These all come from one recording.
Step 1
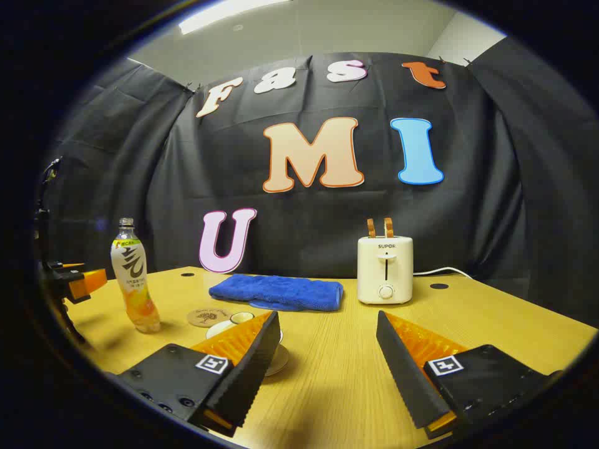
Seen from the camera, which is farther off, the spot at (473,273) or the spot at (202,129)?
The spot at (202,129)
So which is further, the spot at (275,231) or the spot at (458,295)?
The spot at (275,231)
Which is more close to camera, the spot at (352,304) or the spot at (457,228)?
The spot at (352,304)
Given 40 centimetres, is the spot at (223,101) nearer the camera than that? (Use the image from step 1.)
No
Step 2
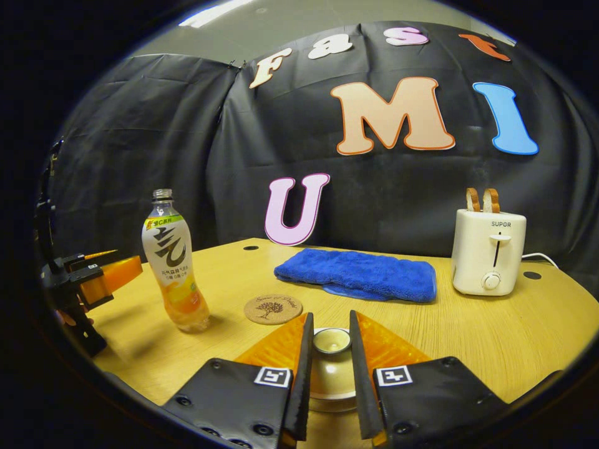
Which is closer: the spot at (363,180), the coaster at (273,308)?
The coaster at (273,308)
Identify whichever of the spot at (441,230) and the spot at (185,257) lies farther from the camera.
The spot at (441,230)
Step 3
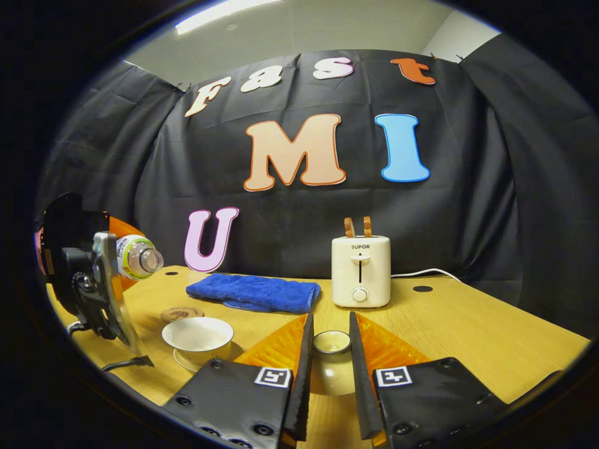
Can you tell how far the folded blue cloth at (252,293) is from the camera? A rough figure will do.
45 centimetres
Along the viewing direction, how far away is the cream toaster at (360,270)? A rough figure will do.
40 centimetres
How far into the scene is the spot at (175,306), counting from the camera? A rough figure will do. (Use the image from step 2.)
21 centimetres
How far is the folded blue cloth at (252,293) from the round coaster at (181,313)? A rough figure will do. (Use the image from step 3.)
19 centimetres
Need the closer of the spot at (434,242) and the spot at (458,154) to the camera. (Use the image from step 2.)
The spot at (458,154)
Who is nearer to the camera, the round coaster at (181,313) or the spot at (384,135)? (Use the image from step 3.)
The round coaster at (181,313)
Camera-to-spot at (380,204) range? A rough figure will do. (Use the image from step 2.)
63 centimetres
